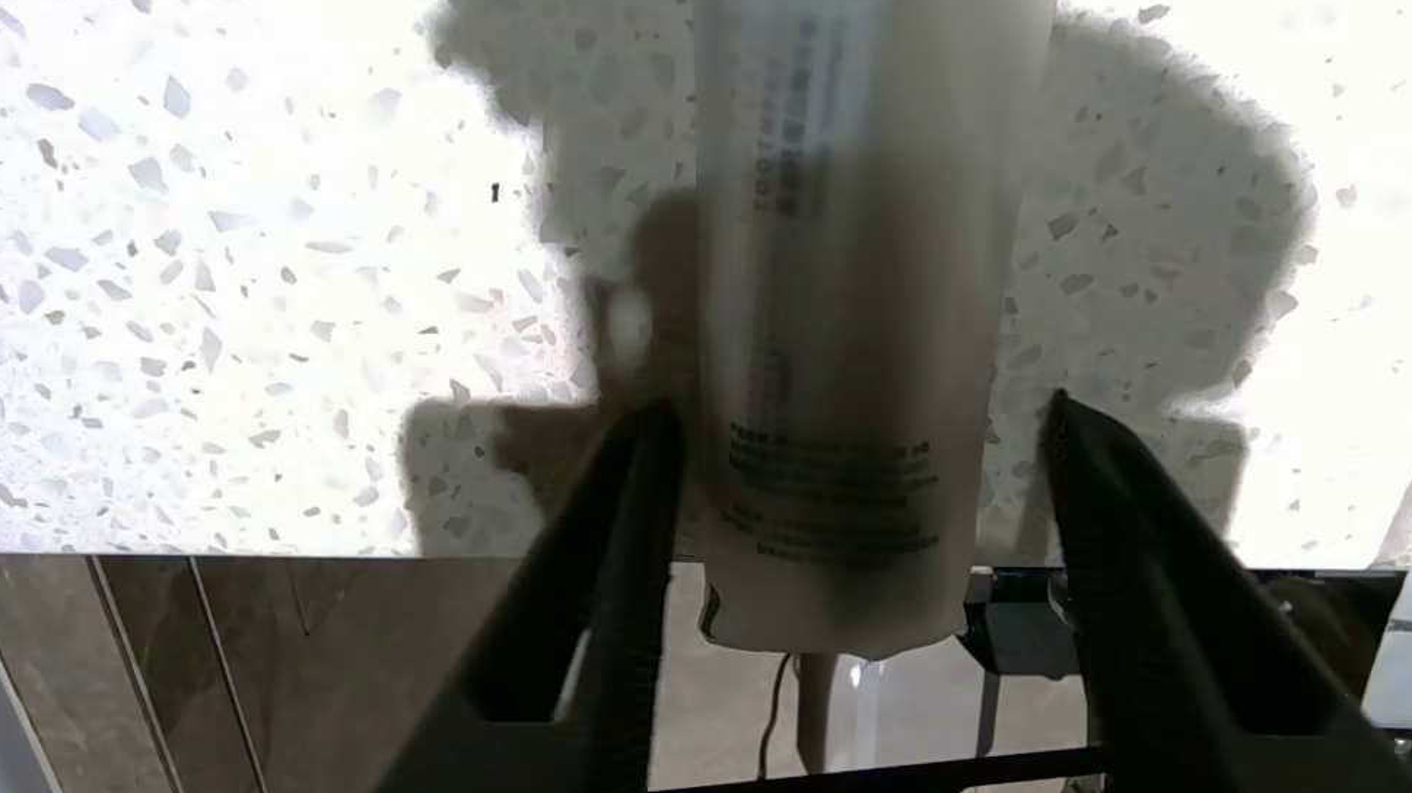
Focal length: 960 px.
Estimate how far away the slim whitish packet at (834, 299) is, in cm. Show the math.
Real size ≈ 3.8 cm
Opposite edges: (698, 295), (1002, 305)
Size in the image = √((1002 − 698)² + (305 − 295)²) = 304 px
Depth = focal length × real size ÷ size in the image = 960 × 3.8 ÷ 304 = 12.0 cm
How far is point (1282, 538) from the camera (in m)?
0.134
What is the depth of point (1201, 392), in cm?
12.4
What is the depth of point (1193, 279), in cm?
11.7
